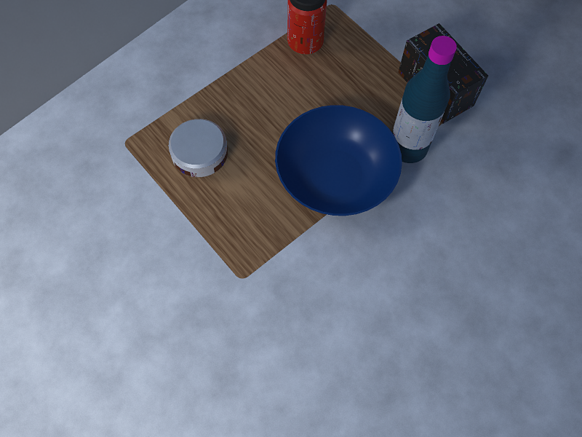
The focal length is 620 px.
- What depth does the camera see the bottle at x=424, y=102 at, in cm?
= 80.2
- Find the real distance, not the image one, between the can at x=198, y=148 and the bottle at x=424, y=102. Measure in cm.
= 32.8
- distance from camera to the surface at x=374, y=182, in cm?
= 91.0
- How far off is the bowl at x=338, y=160 from the surface at x=359, y=11, in cm?
= 29.9
- From where this photo was taken, how far away is the bowl at x=338, y=160, in cm?
= 93.3
- Could you check which is nearer to the camera, the surface at x=359, y=11 or the can at x=198, y=148?
= can at x=198, y=148
